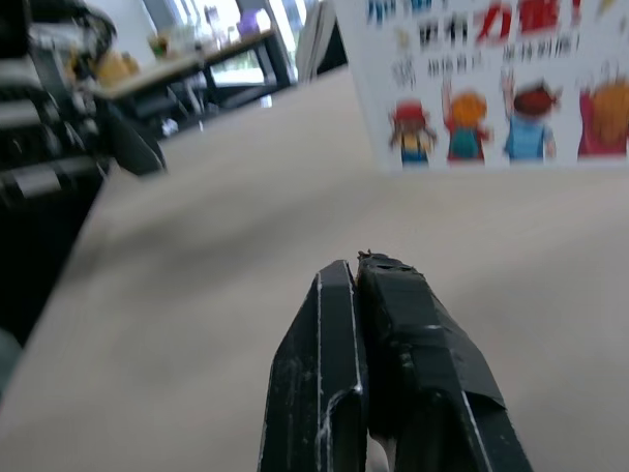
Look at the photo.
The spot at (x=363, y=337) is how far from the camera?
0.067 metres

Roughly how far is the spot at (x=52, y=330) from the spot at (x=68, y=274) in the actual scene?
0.076 metres

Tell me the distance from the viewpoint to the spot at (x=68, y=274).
0.335 metres

